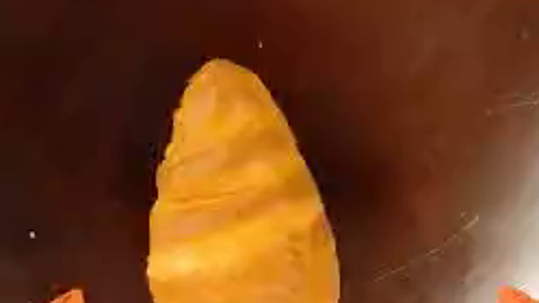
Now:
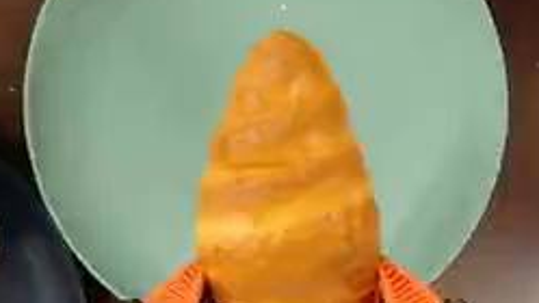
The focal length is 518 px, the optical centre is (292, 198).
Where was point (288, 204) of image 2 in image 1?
moved
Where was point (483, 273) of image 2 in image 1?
out of view
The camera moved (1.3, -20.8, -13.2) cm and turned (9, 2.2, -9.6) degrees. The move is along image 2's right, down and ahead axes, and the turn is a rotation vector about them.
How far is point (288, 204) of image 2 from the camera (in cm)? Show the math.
Match in image 1: it moved, so can't triangulate
Depth ≈ 15.8 cm
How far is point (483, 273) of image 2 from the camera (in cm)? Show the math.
Match in image 1: out of view, so can't triangulate
Depth ≈ 30.8 cm
